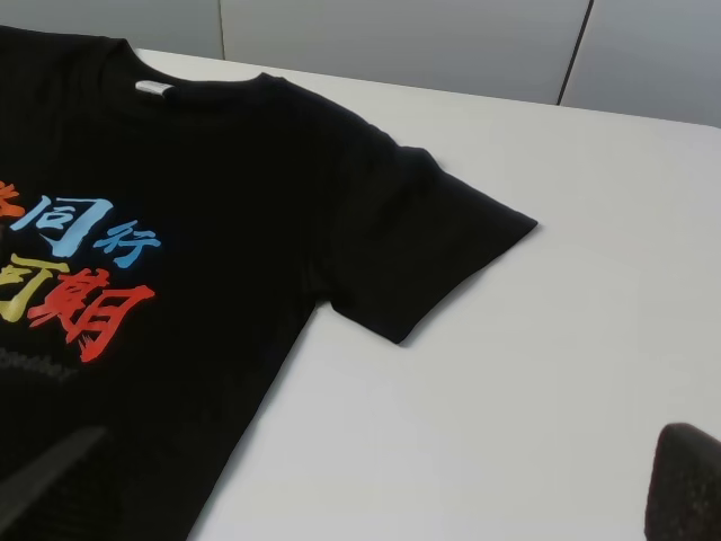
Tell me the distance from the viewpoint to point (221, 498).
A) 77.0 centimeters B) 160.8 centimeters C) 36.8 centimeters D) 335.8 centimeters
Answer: C) 36.8 centimeters
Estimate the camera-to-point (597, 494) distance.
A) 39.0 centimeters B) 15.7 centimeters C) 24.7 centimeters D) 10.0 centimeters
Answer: A) 39.0 centimeters
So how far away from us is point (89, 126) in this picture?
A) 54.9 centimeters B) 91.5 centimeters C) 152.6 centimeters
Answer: A) 54.9 centimeters
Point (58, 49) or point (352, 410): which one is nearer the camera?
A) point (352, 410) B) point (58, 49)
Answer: A) point (352, 410)
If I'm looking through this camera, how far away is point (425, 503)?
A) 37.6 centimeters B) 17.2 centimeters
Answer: A) 37.6 centimeters
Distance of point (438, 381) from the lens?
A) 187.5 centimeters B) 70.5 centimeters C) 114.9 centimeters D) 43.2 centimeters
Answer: D) 43.2 centimeters
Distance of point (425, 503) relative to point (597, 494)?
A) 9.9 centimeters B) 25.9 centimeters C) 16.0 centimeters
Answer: A) 9.9 centimeters
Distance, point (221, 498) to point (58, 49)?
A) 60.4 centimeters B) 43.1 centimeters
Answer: B) 43.1 centimeters
